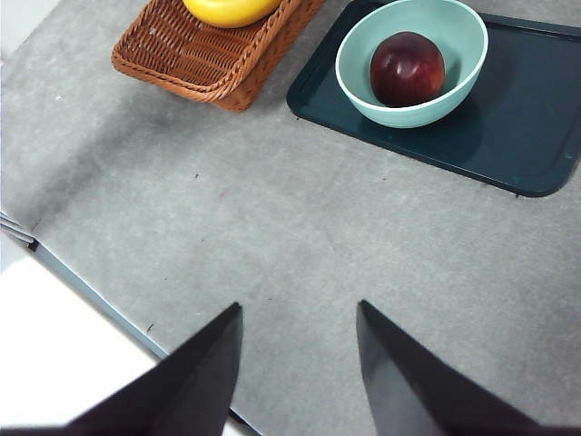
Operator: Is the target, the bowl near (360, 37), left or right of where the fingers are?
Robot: right
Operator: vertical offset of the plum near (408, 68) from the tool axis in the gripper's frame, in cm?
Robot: up by 6.4
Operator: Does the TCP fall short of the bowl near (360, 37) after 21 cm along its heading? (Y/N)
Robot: Y
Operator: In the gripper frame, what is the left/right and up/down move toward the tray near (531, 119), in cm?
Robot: right by 18.9 / up by 2.5
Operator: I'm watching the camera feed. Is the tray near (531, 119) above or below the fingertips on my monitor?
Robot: above
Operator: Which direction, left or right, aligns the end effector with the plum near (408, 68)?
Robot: right
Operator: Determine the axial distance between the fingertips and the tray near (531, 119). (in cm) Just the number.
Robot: 23.6
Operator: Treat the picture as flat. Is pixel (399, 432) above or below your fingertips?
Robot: below
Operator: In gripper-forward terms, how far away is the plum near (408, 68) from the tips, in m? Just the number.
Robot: 0.247
